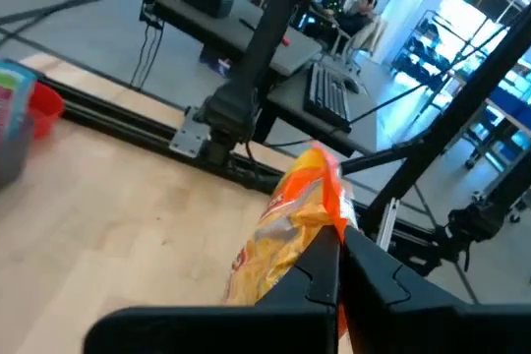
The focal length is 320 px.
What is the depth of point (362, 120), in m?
1.058
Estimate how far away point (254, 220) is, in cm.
57.0
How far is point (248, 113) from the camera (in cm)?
56.1
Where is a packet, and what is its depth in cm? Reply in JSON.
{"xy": [10, 78], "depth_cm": 34.9}
